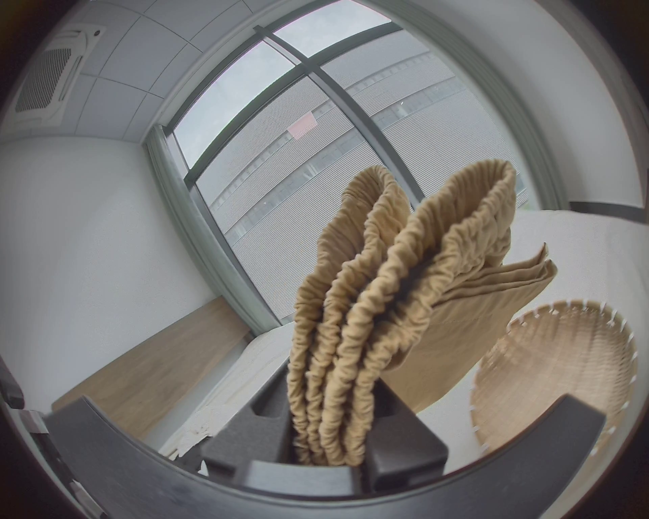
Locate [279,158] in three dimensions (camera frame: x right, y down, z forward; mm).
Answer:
(-325, -758, 1170)

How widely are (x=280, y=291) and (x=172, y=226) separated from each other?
3.881 ft

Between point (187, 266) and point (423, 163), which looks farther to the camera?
point (187, 266)

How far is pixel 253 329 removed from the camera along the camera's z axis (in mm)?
1388

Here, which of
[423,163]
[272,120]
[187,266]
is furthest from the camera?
[187,266]

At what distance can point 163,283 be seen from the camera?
99.8cm

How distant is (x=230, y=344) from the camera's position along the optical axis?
115.7 centimetres

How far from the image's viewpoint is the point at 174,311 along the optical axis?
99.0 centimetres

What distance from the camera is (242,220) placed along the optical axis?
4.481 feet

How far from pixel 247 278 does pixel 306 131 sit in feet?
4.07

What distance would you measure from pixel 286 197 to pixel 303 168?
24.0 cm

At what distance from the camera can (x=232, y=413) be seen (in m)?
0.49

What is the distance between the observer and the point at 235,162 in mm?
1248

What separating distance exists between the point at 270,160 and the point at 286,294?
1.06 m

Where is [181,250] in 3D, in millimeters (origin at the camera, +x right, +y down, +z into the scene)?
(-1231, -84, 1260)

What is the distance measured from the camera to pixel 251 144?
1.18 meters

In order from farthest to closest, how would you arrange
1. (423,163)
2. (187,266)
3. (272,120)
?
(187,266), (272,120), (423,163)

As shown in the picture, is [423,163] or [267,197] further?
[267,197]

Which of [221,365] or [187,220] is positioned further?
[187,220]

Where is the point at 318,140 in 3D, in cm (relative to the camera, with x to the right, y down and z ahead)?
(-3.0, -83.9, 107.7)

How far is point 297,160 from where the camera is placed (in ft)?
3.77

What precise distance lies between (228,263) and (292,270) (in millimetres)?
521

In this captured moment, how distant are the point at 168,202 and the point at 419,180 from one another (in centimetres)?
201.3
